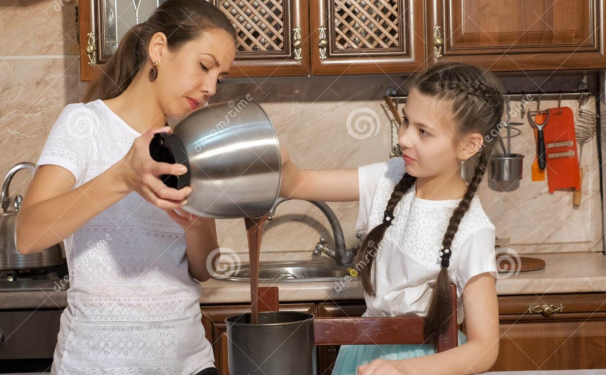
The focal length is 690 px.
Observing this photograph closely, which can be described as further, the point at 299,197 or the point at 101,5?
the point at 101,5

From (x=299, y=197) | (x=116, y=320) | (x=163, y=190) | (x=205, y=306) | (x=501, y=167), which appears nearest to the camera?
(x=163, y=190)

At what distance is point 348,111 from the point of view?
7.48 feet

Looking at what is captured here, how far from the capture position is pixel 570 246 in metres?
2.31

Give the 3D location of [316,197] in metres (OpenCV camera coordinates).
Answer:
(0.03, 0.02, 1.33)

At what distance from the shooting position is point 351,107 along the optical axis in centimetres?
228

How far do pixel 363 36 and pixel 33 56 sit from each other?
42.2 inches

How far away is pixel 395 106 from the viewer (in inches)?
88.1

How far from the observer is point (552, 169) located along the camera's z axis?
2.28 metres

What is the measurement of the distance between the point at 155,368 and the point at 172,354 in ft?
0.11

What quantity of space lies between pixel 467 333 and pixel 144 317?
52 cm

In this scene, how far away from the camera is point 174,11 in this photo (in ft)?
4.03

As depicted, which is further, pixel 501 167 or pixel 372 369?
pixel 501 167

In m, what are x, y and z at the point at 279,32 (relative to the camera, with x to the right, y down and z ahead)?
(-0.07, -0.44, 1.97)

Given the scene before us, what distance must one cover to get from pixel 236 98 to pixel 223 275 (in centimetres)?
60

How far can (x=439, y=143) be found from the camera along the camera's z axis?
1184mm

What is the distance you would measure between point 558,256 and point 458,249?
1.21 m

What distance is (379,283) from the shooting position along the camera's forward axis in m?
1.25

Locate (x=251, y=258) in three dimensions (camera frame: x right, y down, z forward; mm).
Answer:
(-70, 97, 934)

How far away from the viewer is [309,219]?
228 centimetres

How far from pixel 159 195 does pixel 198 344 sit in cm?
48

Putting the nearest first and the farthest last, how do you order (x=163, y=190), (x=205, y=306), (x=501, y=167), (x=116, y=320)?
(x=163, y=190) < (x=116, y=320) < (x=205, y=306) < (x=501, y=167)

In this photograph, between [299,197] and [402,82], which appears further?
[402,82]
